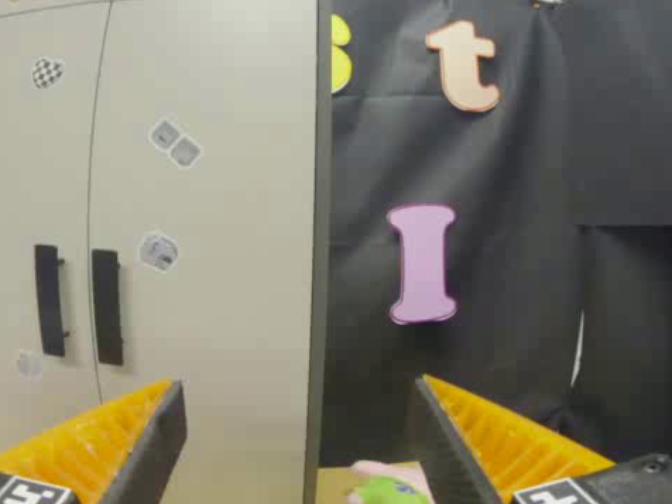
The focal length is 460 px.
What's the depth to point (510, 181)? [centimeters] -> 109.0 centimetres
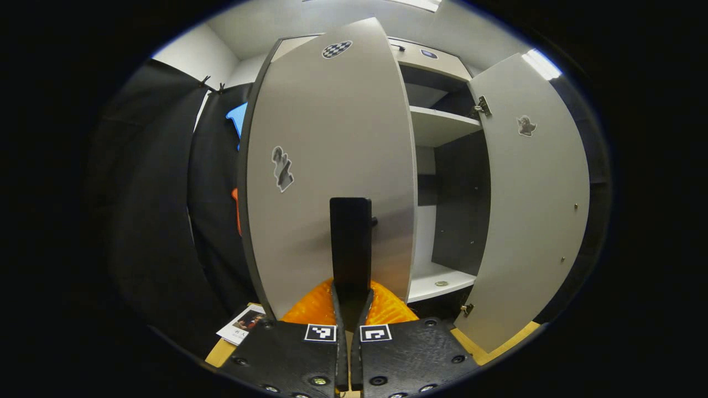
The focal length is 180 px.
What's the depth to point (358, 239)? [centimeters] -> 11.2 centimetres
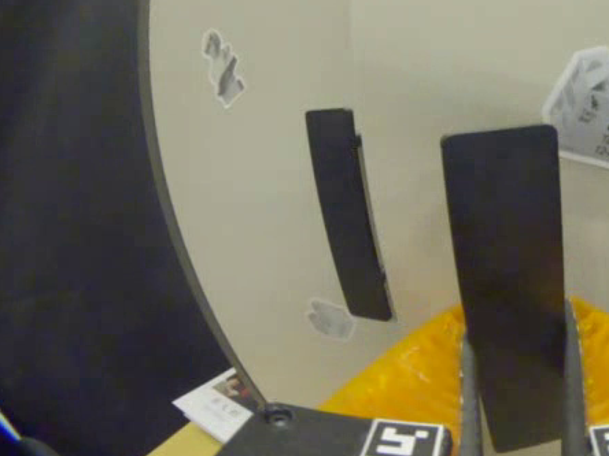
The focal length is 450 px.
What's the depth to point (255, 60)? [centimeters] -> 28.9 centimetres
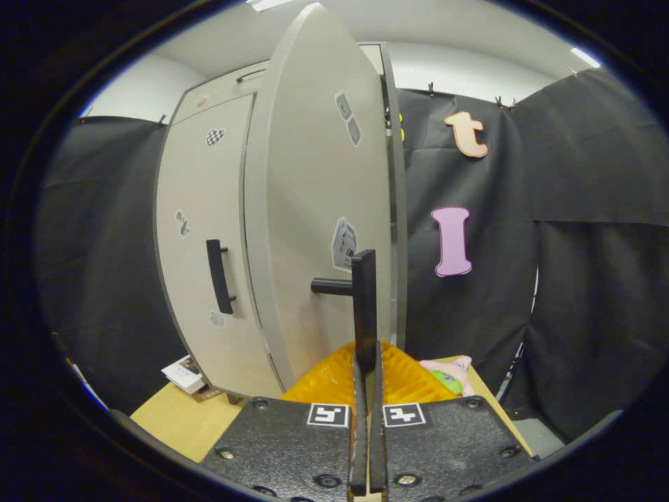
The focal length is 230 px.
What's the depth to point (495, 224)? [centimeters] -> 76.9 centimetres
